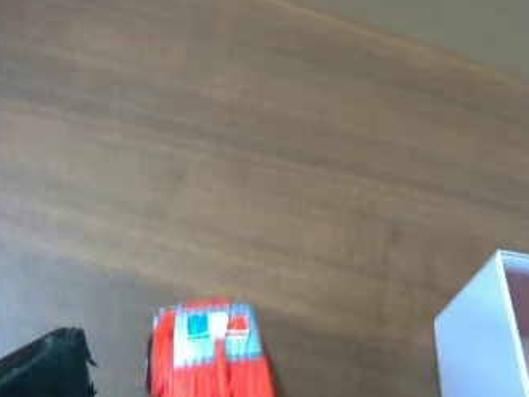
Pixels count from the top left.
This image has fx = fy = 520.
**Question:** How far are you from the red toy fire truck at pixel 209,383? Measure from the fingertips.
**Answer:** 16.0 centimetres

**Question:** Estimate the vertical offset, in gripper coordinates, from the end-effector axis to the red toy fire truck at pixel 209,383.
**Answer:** 11.5 centimetres down

